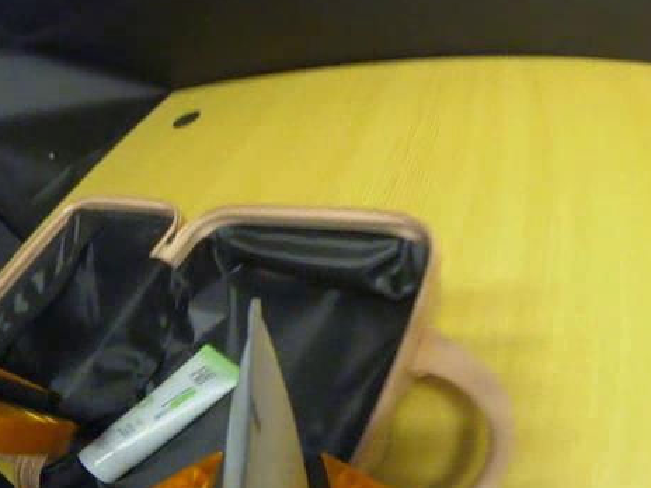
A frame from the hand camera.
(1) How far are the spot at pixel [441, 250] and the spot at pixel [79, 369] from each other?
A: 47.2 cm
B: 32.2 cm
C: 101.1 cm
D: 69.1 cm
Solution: B: 32.2 cm
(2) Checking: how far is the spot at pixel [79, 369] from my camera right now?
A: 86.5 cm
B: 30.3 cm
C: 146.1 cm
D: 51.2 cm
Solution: B: 30.3 cm
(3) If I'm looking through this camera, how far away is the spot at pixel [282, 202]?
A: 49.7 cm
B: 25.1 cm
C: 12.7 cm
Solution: A: 49.7 cm
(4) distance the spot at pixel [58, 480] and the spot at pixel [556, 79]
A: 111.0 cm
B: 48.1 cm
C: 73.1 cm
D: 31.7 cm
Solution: C: 73.1 cm
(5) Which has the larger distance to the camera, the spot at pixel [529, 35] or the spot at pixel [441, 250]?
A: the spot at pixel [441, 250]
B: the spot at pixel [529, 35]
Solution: B: the spot at pixel [529, 35]
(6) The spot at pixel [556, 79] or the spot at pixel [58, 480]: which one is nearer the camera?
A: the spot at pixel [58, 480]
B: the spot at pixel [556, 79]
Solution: A: the spot at pixel [58, 480]
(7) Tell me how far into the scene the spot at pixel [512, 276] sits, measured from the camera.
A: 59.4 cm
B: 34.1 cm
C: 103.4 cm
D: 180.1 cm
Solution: B: 34.1 cm
